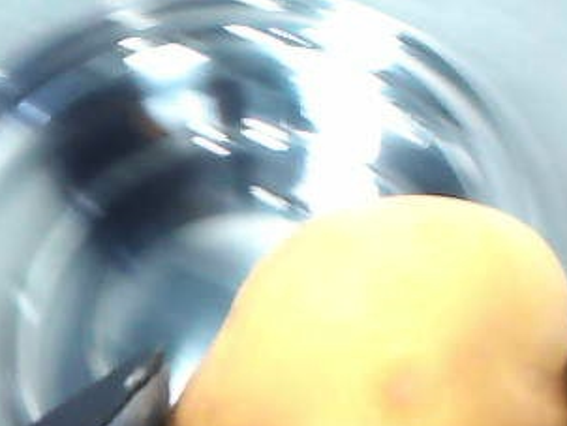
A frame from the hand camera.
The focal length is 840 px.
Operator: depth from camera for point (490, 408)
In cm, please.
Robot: 10cm from the camera.
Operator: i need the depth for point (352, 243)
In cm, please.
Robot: 11cm.
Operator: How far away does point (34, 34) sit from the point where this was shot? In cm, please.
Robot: 51cm from the camera.
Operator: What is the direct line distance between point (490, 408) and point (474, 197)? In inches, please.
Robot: Roughly 9in in a straight line.
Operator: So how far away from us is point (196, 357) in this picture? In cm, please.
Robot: I'd say 39cm.
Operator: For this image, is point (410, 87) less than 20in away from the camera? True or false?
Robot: True.
